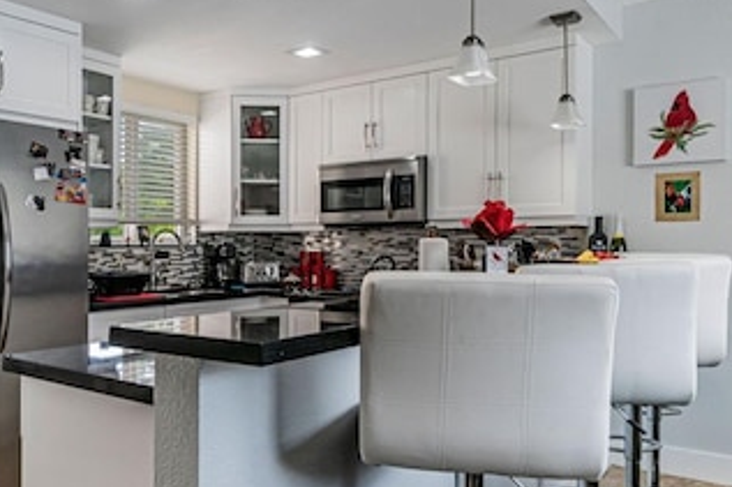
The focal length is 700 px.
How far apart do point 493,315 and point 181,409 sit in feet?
2.02

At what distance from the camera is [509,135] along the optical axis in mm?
4035

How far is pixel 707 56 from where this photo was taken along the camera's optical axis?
3771 mm

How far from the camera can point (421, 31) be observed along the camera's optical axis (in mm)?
3679

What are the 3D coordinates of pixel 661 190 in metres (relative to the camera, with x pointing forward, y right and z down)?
(3.87, 1.53, -0.27)

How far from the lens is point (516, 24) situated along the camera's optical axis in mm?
3601

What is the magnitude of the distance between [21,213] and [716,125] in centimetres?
338

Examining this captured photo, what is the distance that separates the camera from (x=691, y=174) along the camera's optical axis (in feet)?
12.5

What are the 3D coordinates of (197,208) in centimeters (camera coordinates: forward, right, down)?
(493, -123, -25)

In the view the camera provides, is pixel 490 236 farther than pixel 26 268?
No

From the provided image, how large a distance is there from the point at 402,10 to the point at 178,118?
2067 mm

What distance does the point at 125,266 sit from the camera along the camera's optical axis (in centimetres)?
445

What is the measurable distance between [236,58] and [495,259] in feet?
8.13

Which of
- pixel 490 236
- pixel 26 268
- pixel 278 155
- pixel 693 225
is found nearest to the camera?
pixel 490 236

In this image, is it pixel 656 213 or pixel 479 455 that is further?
pixel 656 213

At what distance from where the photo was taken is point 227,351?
3.84 feet

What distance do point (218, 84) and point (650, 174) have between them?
2.73 meters

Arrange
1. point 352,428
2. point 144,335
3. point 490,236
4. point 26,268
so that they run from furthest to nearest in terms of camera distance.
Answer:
point 26,268
point 490,236
point 352,428
point 144,335

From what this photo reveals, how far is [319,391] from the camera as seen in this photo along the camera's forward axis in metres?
1.61

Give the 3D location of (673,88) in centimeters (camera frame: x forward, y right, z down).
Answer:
(383, 156, -80)

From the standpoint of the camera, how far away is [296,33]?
3639 millimetres

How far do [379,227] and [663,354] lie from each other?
2.80 meters

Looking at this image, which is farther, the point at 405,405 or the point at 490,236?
the point at 490,236
